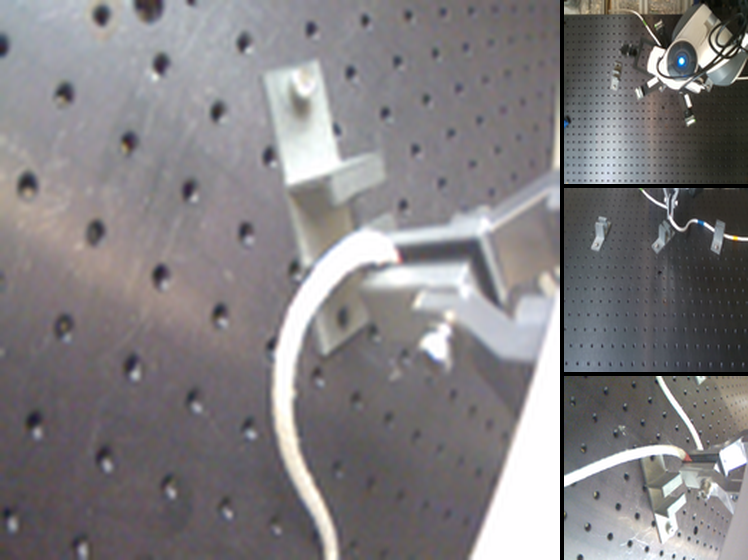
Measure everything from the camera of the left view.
* **lens-to-pixel [483, 395] distance (cm):** 25
* **greater camera distance (pixel [63, 325], pixel [509, 63]):** pixel [509, 63]
* **pixel [361, 89] observed depth (cm):** 19
* **distance pixel [361, 89] to pixel [483, 395] (cm):** 16
* **less depth (pixel [54, 531] vs pixel [194, 212]):** pixel [54, 531]
* **camera range to pixel [461, 444] (cm):** 24
* **point-to-point distance pixel [54, 531]–pixel [63, 325] (cm):** 5
